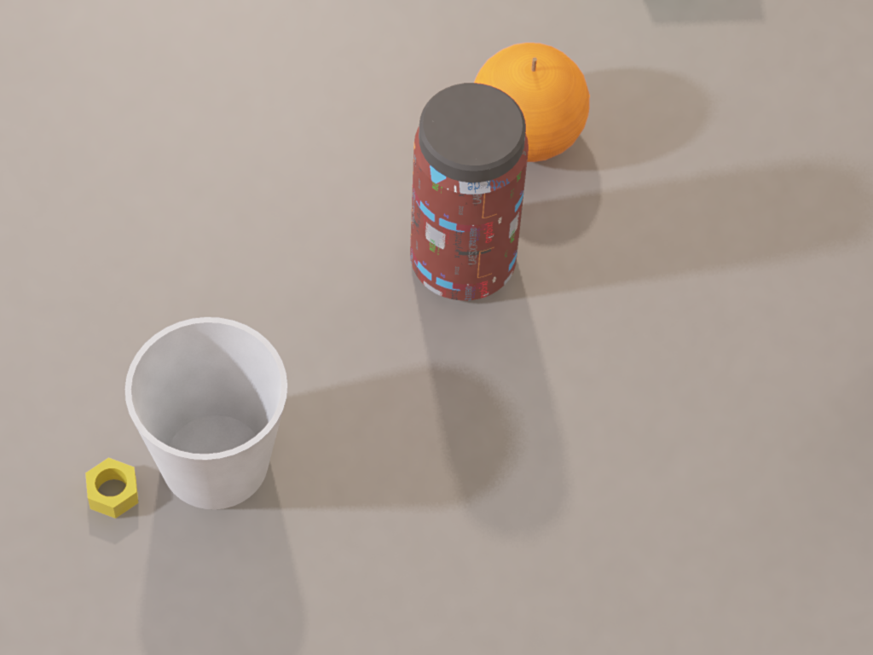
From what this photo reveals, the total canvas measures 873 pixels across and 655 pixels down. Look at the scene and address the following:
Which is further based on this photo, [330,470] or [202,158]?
[202,158]

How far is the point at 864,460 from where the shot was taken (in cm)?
128.5

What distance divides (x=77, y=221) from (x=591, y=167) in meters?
0.296

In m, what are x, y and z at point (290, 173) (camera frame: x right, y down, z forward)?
(-0.084, -0.088, 1.367)

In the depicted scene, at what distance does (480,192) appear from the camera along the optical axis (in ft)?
4.026

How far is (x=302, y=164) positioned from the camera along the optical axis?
1.370 m

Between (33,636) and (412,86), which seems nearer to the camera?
(33,636)

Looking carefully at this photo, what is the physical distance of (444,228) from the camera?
126.1 centimetres

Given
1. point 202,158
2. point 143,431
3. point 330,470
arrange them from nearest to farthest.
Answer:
point 143,431
point 330,470
point 202,158

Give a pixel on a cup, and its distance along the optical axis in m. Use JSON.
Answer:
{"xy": [208, 408], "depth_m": 1.278}

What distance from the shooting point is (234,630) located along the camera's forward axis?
1.226 m

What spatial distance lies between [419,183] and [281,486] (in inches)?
6.98

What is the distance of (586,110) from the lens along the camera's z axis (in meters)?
1.348

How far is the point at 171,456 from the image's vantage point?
1.188 m

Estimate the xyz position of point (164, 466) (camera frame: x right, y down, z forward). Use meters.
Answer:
(-0.139, 0.071, 1.214)

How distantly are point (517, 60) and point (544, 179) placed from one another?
75mm

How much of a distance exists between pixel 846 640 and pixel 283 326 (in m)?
0.349

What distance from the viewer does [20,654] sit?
1.216 m
